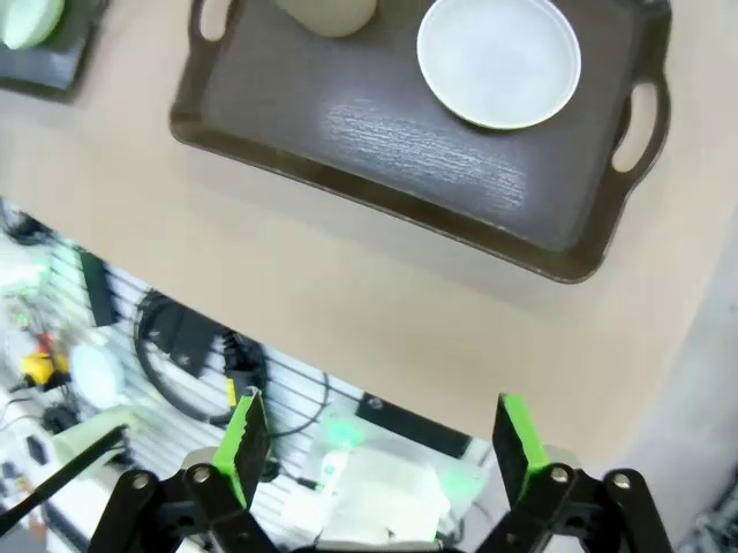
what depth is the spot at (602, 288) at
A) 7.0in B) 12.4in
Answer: B) 12.4in
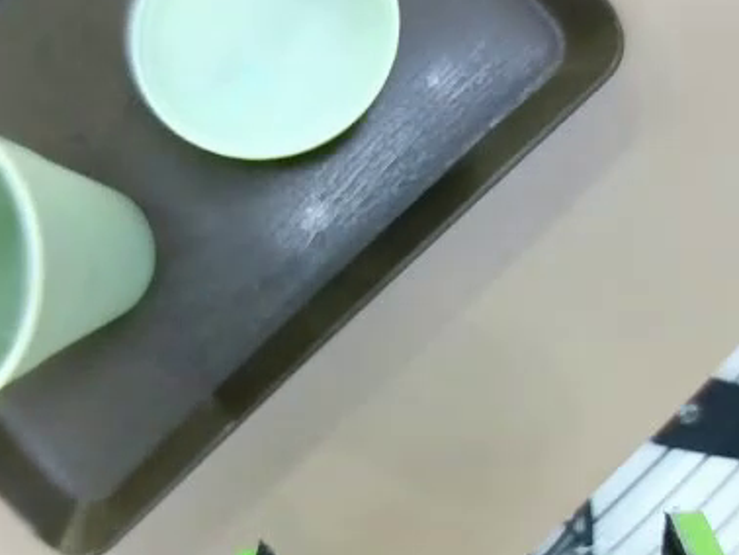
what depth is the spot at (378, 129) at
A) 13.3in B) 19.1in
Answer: A) 13.3in
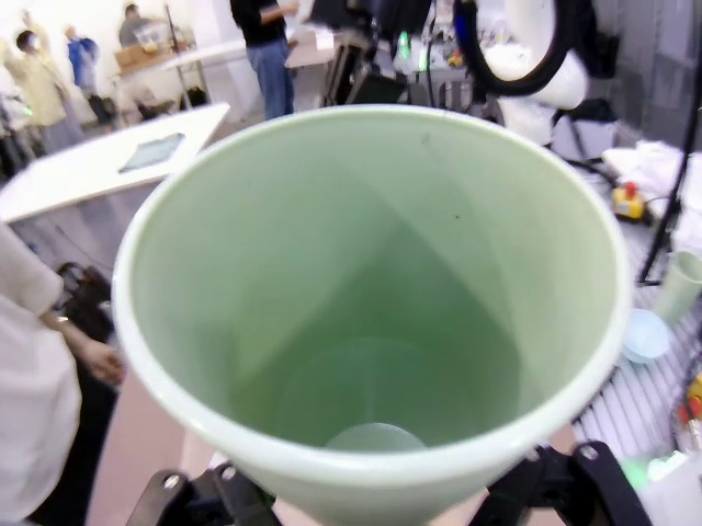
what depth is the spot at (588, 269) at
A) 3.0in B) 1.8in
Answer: A) 3.0in
